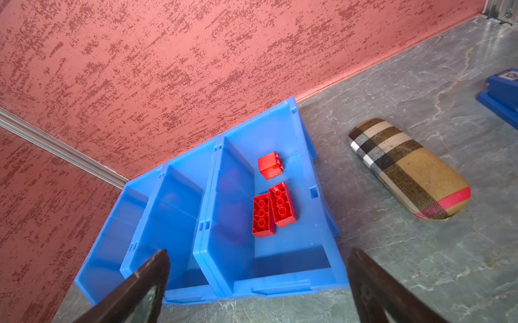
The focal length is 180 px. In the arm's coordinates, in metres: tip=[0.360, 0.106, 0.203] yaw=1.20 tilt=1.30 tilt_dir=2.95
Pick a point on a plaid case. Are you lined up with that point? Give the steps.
Plaid case: at (409, 167)
Going straight down, the gripper lands at: (342, 307)
Error right in the image ~ 0.128 m
Error up in the image ~ 0.115 m
Image right, in the arm's axes = (cos(yaw), sin(yaw)) = (cos(1.20), sin(1.20)) = (0.362, 0.932)
Image up, in the arm's axes = (-sin(yaw), cos(yaw)) = (-0.932, 0.362)
Move = error right * image right + error up * image up = 0.128 * (0.362, 0.932) + 0.115 * (-0.932, 0.362) = (-0.061, 0.161) m
Target = tip + move = (0.360, 0.106) + (-0.061, 0.161) = (0.299, 0.267) m
Length of the move = sqrt((-0.061)**2 + 0.161**2) = 0.172 m
Lined up (within 0.02 m)? 0.172 >= 0.02, so no
